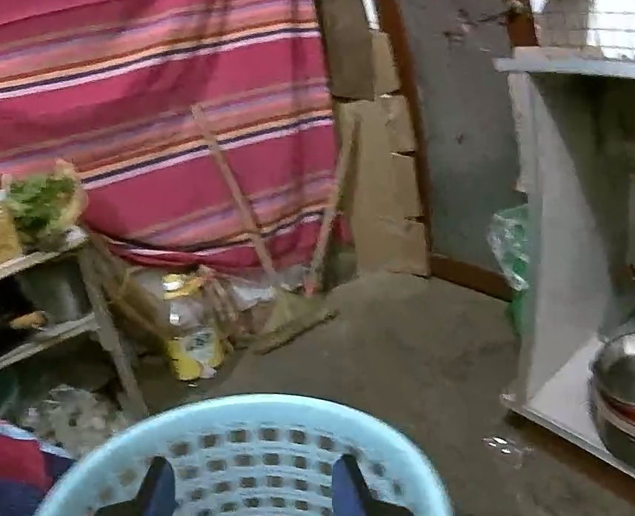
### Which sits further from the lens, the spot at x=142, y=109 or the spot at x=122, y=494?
The spot at x=142, y=109

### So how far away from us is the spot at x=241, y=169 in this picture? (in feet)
5.0 ft

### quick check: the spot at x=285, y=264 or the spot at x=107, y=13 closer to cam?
The spot at x=107, y=13

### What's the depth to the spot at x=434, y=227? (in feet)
5.6 ft

